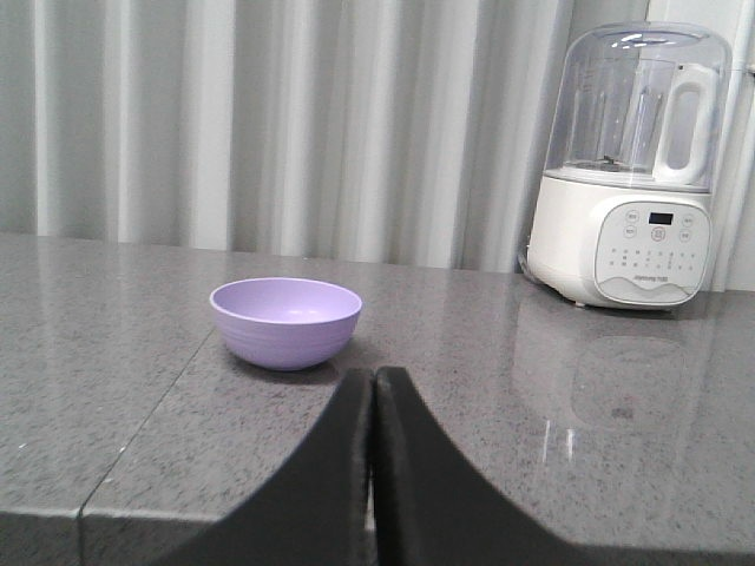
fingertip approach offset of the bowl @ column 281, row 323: 309 millimetres
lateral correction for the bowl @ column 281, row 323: Left
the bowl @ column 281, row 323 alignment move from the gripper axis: Left: 71 millimetres, then down: 137 millimetres
